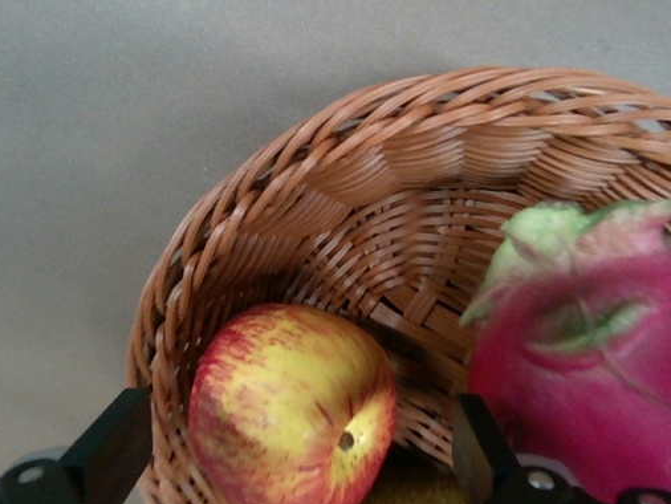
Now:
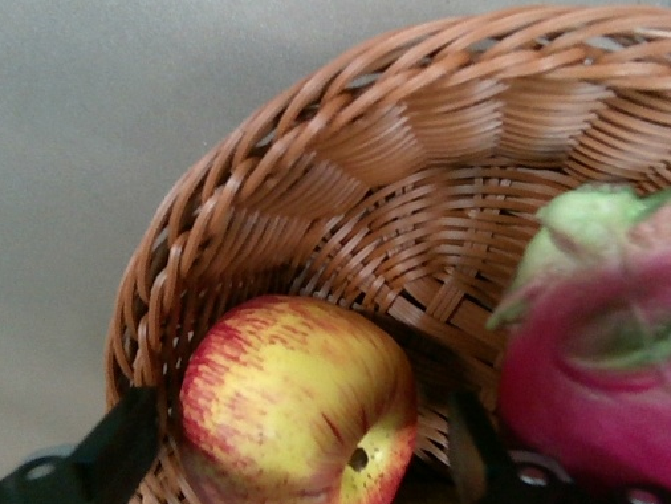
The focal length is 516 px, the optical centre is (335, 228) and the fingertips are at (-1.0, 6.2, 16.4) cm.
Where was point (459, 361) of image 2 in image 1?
[432, 358]
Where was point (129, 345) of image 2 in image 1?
[147, 350]
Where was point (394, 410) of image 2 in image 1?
[375, 400]
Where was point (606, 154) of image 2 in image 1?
[551, 180]
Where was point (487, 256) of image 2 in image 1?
[455, 266]
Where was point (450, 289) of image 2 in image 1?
[423, 296]
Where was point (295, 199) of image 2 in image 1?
[288, 222]
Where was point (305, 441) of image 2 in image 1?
[301, 424]
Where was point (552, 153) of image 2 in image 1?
[507, 178]
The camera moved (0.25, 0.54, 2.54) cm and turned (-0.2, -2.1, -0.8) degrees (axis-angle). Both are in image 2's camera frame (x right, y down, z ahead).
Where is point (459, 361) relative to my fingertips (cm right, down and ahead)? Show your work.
In image 1: (432, 358)
Lens distortion: small
Without the rotation = (432, 358) rotated by (0.2, 2.1, 0.8) degrees = (450, 359)
Shift in x = 450 − 459 = -9 px, too small to triangulate
Depth by eye ≈ 18.3 cm
Right of the camera = (x − centre x) × depth ÷ focal length = (459 − 335) × 18.3 ÷ 516 = 4.4 cm
Down from the camera = (y − centre y) × depth ÷ focal length = (361 − 228) × 18.3 ÷ 516 = 4.7 cm
Offset = (right, down, depth) − fingertips = (4.4, 4.7, 18.3) − (-1.0, 6.2, 16.4) = (5.4, -1.5, 1.9) cm
Between the fingers? no
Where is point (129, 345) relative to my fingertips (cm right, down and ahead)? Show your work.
In image 1: (147, 350)
Lens distortion: small
Without the rotation = (147, 350) rotated by (0.2, 2.1, 0.8) degrees = (167, 344)
Shift in x = 167 − 129 = 38 px
Pixels from centre = 167 − 335 = -168 px
Depth = (focal length × move right − pixels from centre × move ahead) ÷ shift = (516 × 0.25 − (-168) × 2.54) ÷ 38 = (129 − (-426.72)) ÷ 38 = 555.72 ÷ 38 = 14.6 cm
Right of the camera = (x − centre x) × depth ÷ focal length = (129 − 335) × 14.6 ÷ 516 = -5.8 cm
Down from the camera = (y − centre y) × depth ÷ focal length = (345 − 228) × 14.6 ÷ 516 = 3.3 cm
Offset = (right, down, depth) − fingertips = (-5.8, 3.3, 14.6) − (-1.0, 6.2, 16.4) = (-4.8, -2.9, -1.8) cm
Between the fingers? no
